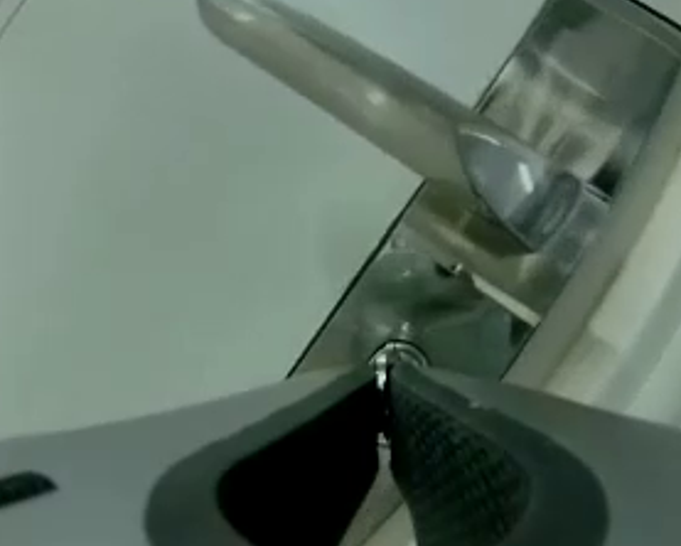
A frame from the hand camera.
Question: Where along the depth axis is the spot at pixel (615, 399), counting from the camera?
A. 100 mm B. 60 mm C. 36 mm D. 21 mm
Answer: A

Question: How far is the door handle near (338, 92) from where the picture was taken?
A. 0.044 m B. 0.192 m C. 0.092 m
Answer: C

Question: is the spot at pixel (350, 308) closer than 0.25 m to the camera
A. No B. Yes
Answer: B

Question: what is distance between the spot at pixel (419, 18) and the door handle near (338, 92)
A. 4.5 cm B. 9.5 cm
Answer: B

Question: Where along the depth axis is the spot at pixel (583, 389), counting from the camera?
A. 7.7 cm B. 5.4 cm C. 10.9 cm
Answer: C

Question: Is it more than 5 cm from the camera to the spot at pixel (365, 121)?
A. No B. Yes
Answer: B

